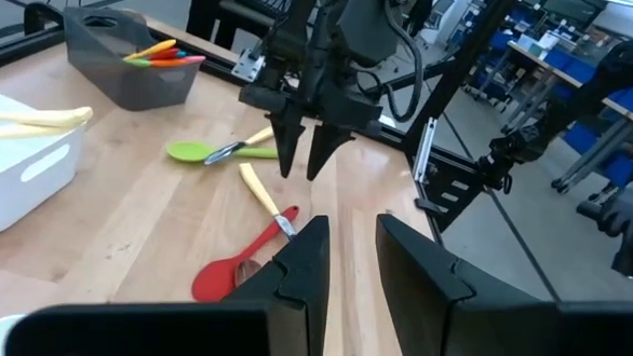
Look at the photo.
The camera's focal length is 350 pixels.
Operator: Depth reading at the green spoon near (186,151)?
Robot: about 50.6 cm
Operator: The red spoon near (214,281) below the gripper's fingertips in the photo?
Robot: yes
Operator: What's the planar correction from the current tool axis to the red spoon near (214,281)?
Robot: 12.1 cm left; 18.8 cm down
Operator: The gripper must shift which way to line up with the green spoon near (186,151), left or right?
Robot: left
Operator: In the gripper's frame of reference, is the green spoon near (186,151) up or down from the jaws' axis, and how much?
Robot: 9.8 cm down
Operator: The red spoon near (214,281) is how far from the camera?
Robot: about 37.2 cm
